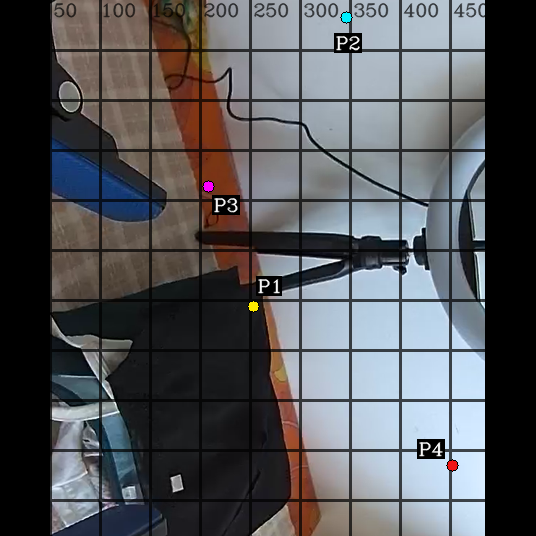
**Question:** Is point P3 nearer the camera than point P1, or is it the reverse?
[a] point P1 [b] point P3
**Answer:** a

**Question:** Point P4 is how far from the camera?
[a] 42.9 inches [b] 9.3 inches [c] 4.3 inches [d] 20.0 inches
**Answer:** d

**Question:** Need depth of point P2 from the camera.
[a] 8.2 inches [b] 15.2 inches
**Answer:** b

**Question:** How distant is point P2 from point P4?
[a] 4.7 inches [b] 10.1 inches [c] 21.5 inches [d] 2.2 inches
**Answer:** c

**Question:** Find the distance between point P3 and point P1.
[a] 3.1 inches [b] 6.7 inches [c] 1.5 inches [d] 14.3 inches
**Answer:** b

